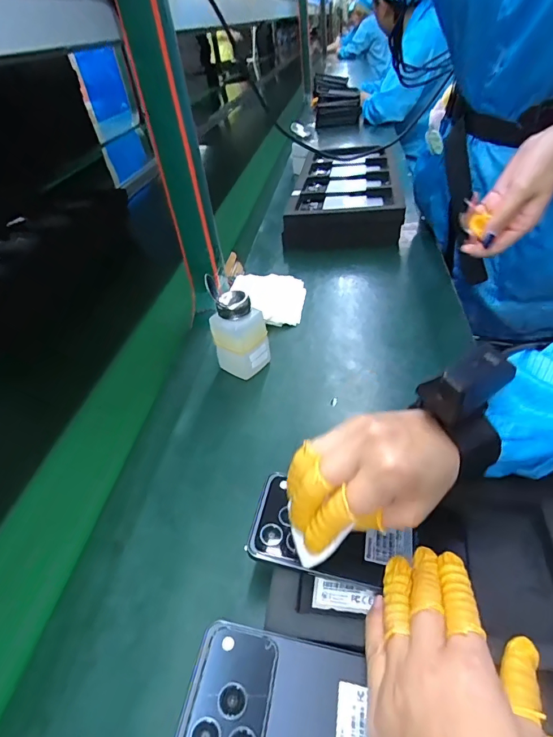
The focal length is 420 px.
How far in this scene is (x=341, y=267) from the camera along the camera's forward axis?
0.728 m

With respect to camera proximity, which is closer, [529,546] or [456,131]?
[529,546]

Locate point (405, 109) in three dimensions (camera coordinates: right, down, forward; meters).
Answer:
(0.416, -0.836, 1.363)

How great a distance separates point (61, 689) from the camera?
28.9 cm

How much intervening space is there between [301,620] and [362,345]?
0.340m

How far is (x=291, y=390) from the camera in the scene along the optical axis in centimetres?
50.5

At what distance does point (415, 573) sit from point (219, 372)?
1.081ft

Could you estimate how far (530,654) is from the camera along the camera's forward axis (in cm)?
24.3

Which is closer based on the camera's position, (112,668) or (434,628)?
(434,628)

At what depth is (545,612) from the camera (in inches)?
10.96

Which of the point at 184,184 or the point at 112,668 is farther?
the point at 184,184

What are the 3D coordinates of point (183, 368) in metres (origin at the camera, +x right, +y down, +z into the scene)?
(-0.120, 0.000, 0.546)

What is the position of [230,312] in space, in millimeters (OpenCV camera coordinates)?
(-52, -64, 483)

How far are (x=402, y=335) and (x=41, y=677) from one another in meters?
0.495

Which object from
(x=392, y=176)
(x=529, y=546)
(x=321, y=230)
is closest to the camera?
(x=529, y=546)

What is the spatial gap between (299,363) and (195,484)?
0.674ft

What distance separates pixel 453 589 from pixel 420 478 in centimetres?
7.6

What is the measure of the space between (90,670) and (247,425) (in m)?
0.246

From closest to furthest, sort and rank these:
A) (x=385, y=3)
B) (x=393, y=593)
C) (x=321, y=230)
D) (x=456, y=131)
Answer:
(x=393, y=593)
(x=456, y=131)
(x=321, y=230)
(x=385, y=3)

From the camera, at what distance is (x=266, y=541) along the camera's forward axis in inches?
12.44

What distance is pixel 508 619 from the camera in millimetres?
277

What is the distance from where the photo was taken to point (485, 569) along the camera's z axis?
0.308 meters

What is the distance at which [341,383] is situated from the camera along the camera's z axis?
0.506m
